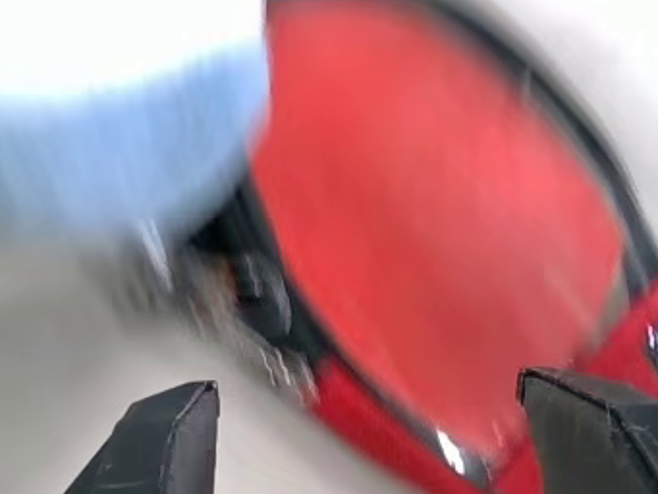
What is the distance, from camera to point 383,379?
0.195 meters

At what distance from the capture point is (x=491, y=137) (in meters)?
0.268

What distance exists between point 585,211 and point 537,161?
0.026 m

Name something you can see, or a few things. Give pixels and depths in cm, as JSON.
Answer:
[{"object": "case", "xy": [452, 224], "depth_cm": 23.8}]

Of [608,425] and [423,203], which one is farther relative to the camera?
[423,203]

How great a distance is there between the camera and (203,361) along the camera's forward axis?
0.602 feet

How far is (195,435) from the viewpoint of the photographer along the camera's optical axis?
0.087 m

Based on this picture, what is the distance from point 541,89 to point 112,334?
0.196m

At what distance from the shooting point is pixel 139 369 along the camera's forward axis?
0.567 ft

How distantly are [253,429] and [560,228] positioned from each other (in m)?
0.139

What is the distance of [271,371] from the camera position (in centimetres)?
18.8

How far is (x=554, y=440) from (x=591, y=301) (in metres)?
0.174

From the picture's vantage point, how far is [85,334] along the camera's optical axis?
0.552ft

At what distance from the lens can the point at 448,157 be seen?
0.250 m

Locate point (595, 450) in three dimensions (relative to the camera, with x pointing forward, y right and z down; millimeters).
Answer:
(81, 29, 22)

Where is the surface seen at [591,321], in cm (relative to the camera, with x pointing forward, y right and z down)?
(25.3, 8.7, 2.5)
